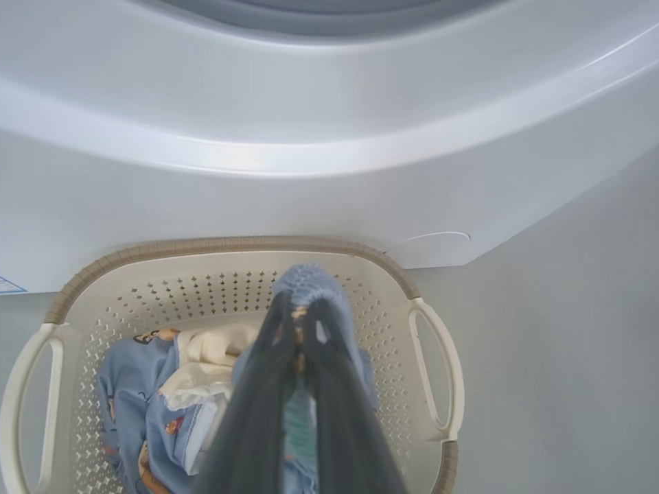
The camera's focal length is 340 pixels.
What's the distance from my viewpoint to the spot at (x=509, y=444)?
401 millimeters
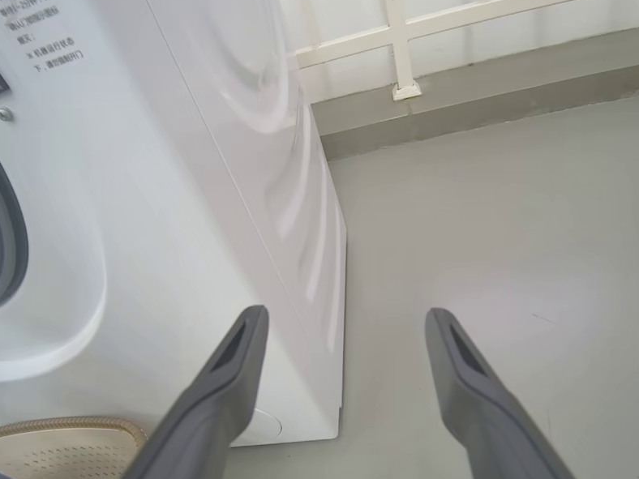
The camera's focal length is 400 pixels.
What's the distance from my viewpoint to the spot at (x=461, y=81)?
1016 millimeters
